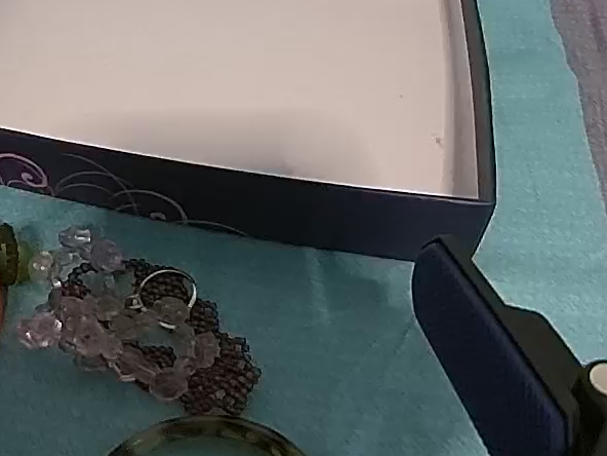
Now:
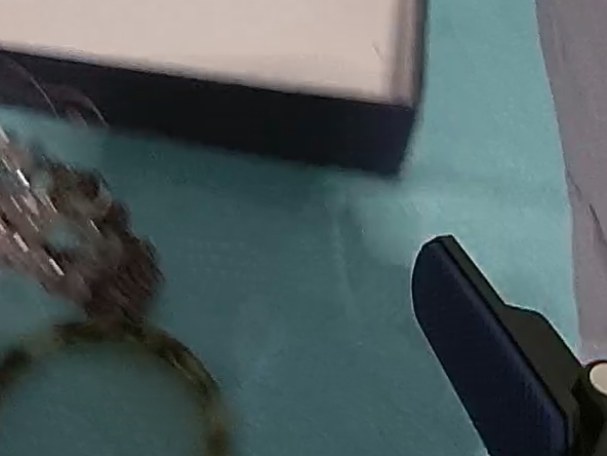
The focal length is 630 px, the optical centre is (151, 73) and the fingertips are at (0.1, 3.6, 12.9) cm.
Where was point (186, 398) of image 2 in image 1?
out of view
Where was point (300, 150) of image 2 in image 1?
[375, 246]
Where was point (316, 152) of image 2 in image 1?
[390, 247]
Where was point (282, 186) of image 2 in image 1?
[361, 282]
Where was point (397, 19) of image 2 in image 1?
[454, 109]
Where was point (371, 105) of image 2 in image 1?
[442, 199]
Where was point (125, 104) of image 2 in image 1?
[200, 201]
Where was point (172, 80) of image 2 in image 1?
[246, 176]
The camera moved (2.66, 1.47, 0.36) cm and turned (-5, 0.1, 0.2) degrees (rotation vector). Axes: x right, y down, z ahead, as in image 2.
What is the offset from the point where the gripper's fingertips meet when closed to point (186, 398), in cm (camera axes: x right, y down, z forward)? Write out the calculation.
In image 1: out of view, so can't triangulate
Depth by eye: about 13.7 cm
Right of the camera: about 0.8 cm
Down from the camera: about 7.8 cm
Offset = (right, down, depth) - fingertips = (0.8, 7.8, 13.7) - (0.1, 3.6, 12.9) = (0.7, 4.2, 0.8) cm
Between the fingers? no
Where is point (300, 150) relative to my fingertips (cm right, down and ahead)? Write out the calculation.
In image 1: (375, 246)
Lens distortion: too large to triangulate
Depth by eye: about 18.0 cm
Right of the camera = (x - centre x) * depth / focal length = (300 - 151) * 18.0 / 630 = 4.3 cm
Down from the camera = (y - centre y) * depth / focal length = (150 - 73) * 18.0 / 630 = 2.2 cm
Offset = (right, down, depth) - fingertips = (4.3, 2.2, 18.0) - (0.1, 3.6, 12.9) = (4.2, -1.4, 5.1) cm
Between the fingers? no
